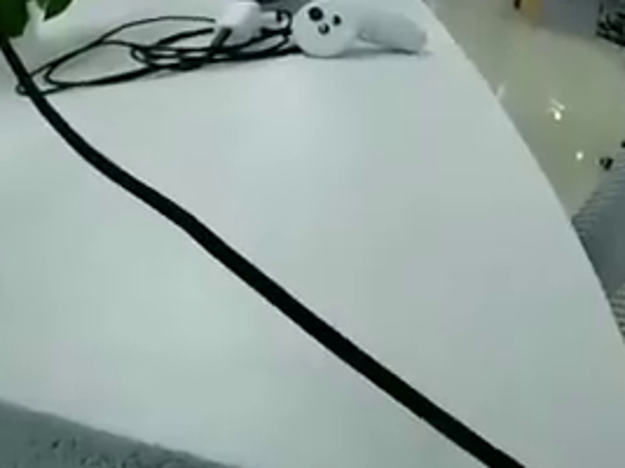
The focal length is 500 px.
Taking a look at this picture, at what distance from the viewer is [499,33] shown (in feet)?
13.73

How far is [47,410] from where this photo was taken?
0.459 feet

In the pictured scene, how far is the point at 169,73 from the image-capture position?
0.44 meters

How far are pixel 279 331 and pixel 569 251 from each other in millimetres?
147

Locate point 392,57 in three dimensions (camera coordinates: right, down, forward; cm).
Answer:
(8.2, -17.7, 47.4)

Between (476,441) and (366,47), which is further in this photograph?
(366,47)

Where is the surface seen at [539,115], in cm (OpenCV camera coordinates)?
(132.2, -69.2, 261.1)

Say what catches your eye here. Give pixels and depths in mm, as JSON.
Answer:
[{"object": "white table", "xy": [296, 204], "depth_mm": 246}]

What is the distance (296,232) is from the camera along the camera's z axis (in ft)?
0.74

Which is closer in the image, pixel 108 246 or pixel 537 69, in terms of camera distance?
pixel 108 246

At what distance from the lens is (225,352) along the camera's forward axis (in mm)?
167

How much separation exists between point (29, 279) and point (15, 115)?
259mm

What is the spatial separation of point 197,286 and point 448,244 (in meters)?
0.11

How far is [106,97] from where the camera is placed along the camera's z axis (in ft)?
1.29

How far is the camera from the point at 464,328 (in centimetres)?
17.7

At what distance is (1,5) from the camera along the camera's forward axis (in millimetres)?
408

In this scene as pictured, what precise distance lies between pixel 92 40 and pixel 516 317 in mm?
644

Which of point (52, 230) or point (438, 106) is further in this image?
point (438, 106)
